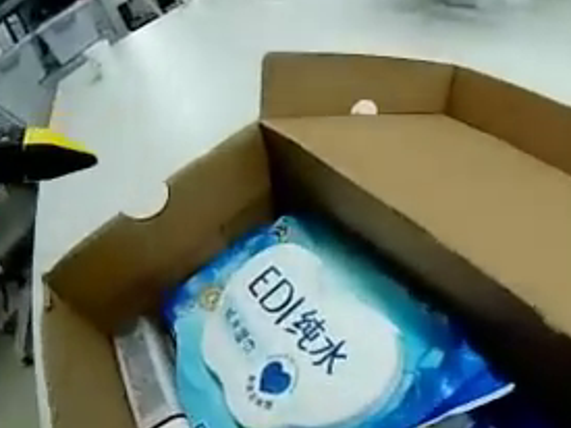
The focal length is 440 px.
the spot at pixel x=439, y=167 distance from viewpoint: 0.198 metres
the spot at pixel x=408, y=44 distance from viewpoint: 0.469 metres
the spot at pixel x=121, y=44 distance from viewpoint: 1.288 metres
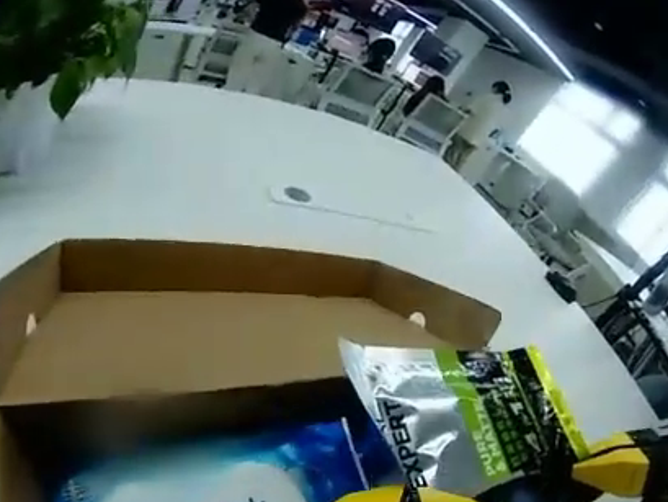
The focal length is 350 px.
the spot at pixel x=258, y=375 distance from viewpoint: 0.149 metres
the spot at pixel x=185, y=404 distance from viewpoint: 0.130 metres
the spot at pixel x=155, y=290 distance from viewpoint: 0.249 metres
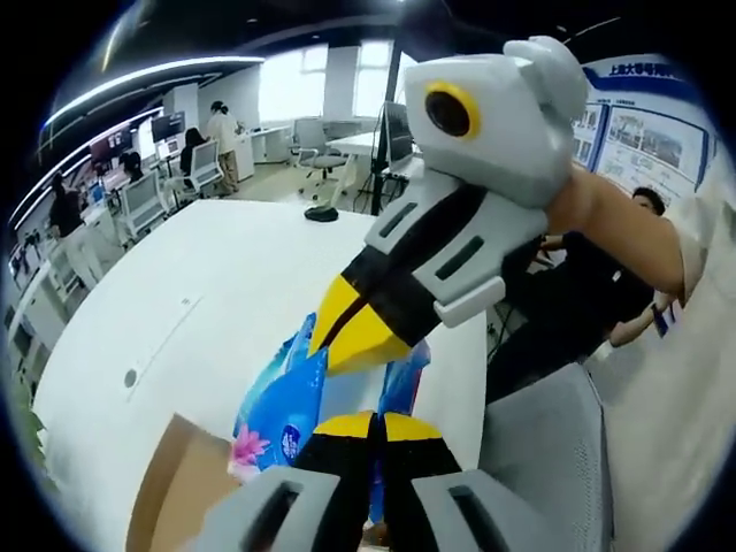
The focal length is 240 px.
the spot at pixel x=477, y=252 distance from viewpoint: 0.091 metres
the spot at pixel x=342, y=96 distance from viewpoint: 3.014 metres
the spot at pixel x=401, y=174 distance from viewpoint: 0.707 metres
